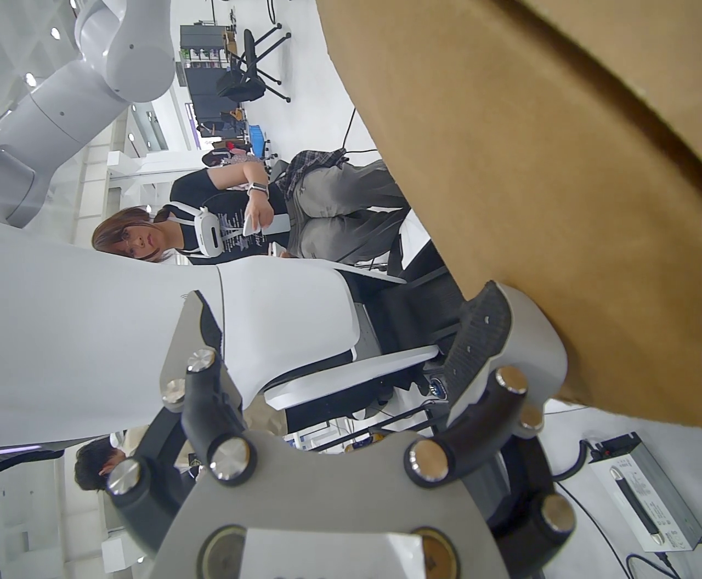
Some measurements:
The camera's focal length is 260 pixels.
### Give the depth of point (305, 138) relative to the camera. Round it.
Depth: 275 cm.

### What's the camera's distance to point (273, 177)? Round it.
The camera is 116 cm from point (273, 177).

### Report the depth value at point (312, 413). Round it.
120 cm, roughly.

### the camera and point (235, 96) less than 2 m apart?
no

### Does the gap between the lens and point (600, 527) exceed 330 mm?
yes

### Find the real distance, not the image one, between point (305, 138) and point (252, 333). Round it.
It comes to 290 cm.

